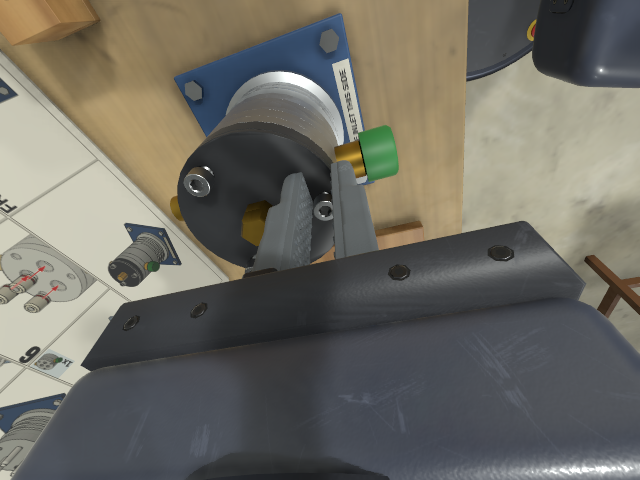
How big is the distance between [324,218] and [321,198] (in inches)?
0.45

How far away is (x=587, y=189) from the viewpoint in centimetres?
128.1

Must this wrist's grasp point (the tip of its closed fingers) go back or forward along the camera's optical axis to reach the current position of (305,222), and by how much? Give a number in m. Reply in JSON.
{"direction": "back", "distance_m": 0.025}

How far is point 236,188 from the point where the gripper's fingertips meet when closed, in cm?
4.8

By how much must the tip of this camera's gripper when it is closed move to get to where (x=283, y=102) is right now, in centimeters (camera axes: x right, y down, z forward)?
(-2.4, -5.9, 2.9)

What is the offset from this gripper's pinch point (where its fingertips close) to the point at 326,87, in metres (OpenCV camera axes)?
(0.005, -0.102, 0.090)

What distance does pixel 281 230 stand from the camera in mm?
110

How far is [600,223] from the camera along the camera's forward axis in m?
1.404

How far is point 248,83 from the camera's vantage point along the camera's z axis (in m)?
0.234

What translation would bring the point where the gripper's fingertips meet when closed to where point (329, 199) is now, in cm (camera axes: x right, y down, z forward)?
(0.4, 0.9, -0.3)

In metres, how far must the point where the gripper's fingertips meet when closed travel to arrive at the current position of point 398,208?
0.202

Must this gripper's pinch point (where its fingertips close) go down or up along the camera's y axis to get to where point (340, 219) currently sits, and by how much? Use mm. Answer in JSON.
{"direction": "down", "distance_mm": 23}

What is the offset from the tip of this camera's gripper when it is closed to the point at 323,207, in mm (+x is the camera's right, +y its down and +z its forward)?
(1, 13, 3)

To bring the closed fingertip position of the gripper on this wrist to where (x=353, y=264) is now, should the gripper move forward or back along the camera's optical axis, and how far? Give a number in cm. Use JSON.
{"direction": "back", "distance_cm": 8.6}

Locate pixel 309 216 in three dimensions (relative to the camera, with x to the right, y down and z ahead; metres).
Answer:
(-0.005, -0.012, 0.140)

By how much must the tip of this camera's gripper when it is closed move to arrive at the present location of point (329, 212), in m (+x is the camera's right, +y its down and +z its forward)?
(0.005, 0.016, 0.001)

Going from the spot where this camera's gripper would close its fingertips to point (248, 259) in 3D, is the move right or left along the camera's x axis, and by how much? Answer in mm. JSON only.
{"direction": "left", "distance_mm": 50}

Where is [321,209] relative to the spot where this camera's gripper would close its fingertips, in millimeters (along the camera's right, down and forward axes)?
(0, 14, 4)
